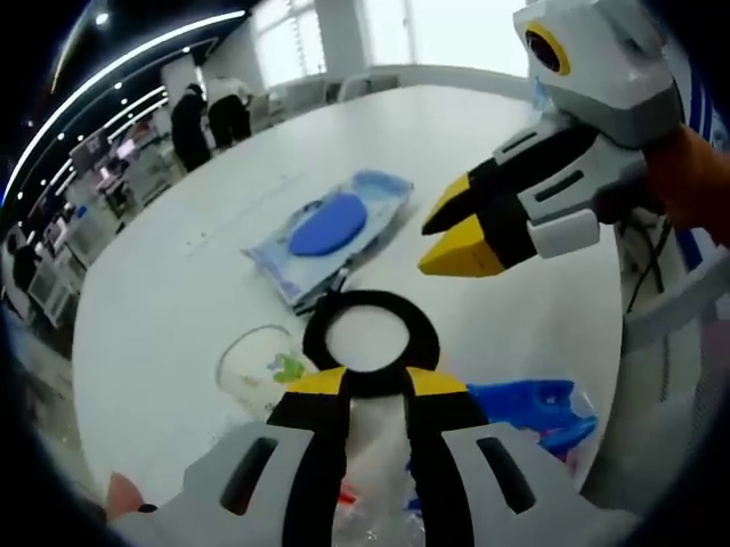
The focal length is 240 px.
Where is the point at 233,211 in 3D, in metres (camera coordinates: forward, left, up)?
(0.378, 0.257, 0.101)

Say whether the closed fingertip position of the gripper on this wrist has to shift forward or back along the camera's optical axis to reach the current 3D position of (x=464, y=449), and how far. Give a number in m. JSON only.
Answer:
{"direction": "back", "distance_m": 0.074}

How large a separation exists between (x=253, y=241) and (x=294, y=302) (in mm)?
148

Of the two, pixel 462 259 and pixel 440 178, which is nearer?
pixel 462 259

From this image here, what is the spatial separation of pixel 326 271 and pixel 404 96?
3.943 ft

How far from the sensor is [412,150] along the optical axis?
45.5cm

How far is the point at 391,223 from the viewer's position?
0.974 feet

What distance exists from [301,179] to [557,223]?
43.0 cm

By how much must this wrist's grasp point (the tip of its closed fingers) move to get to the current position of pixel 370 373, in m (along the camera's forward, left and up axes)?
(0.049, 0.001, -0.031)

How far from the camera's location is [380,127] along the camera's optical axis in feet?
1.97

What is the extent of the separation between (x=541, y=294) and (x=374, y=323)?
0.557ft

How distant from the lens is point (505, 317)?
7.62 inches

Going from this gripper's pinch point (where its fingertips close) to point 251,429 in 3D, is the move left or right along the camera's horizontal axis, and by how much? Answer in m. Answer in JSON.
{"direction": "left", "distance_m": 0.036}

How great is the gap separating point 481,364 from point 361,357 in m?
0.10

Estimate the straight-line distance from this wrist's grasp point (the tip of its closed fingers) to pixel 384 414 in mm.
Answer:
65

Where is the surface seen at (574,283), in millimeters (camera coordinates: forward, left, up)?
(203, -223, -18)

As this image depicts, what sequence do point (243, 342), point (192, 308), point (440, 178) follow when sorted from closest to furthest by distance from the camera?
point (243, 342) → point (192, 308) → point (440, 178)

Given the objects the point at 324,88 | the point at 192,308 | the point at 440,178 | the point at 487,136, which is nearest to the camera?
the point at 192,308

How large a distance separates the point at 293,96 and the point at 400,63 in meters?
1.18

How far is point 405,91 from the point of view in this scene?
1163mm

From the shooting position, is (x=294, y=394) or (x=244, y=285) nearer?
(x=294, y=394)

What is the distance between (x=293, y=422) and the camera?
0.214ft

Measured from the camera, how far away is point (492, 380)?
159 mm

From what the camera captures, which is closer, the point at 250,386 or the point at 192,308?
the point at 250,386

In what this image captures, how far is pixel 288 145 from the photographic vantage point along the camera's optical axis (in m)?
0.60

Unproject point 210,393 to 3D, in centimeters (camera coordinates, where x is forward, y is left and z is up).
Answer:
(16.6, 15.6, -12.0)

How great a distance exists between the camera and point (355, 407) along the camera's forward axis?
0.16 metres
